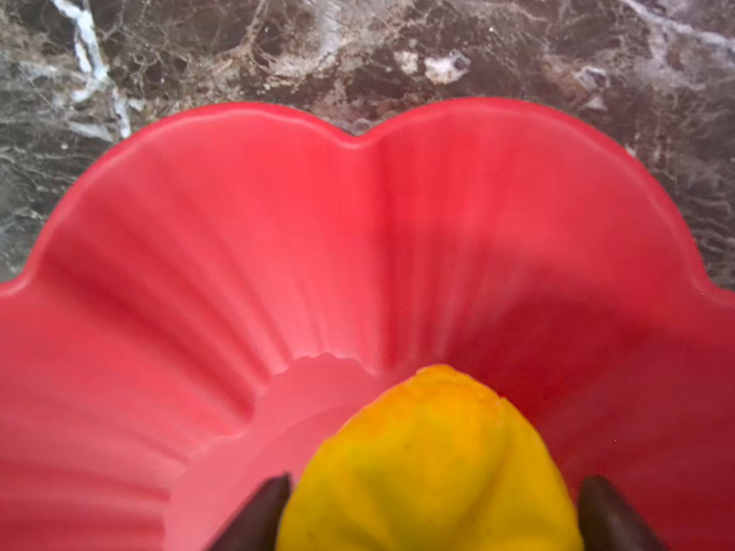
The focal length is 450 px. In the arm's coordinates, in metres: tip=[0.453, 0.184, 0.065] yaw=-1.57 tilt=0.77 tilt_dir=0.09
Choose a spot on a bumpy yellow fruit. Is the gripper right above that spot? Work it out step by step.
Bumpy yellow fruit: at (433, 484)
Where the gripper would land: (426, 493)
Offset right in the image ≈ 0.004 m
Offset up in the image ≈ 0.006 m
Image right, in the arm's axes = (cos(yaw), sin(yaw)) = (cos(-1.57), sin(-1.57)) = (0.001, -1.000)
Image up, in the arm's axes = (-sin(yaw), cos(yaw)) = (1.000, 0.001)
Move = offset right · image right + offset up · image up = 0.004 · (0.001, -1.000) + 0.006 · (1.000, 0.001) = (0.006, -0.004) m
Target = tip + move = (0.453, 0.184) + (0.006, -0.004) = (0.459, 0.180) m
Length of the move = √(0.006² + (-0.004)²) = 0.007 m
Lined up (within 0.02 m)? 0.007 < 0.02, so yes
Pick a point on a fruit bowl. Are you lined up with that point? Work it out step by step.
Fruit bowl: at (270, 260)
Where the gripper would land: (426, 493)
Offset right in the image ≈ -0.049 m
Offset up in the image ≈ 0.054 m
Image right, in the arm's axes = (cos(yaw), sin(yaw)) = (cos(-1.57), sin(-1.57)) = (0.001, -1.000)
Image up, in the arm's axes = (-sin(yaw), cos(yaw)) = (1.000, 0.001)
Move = offset right · image right + offset up · image up = -0.049 · (0.001, -1.000) + 0.054 · (1.000, 0.001) = (0.054, 0.049) m
Target = tip + move = (0.453, 0.184) + (0.054, 0.049) = (0.507, 0.233) m
Length of the move = √(0.054² + 0.049²) = 0.073 m
Lined up (within 0.02 m)? 0.073 ≥ 0.02, so no
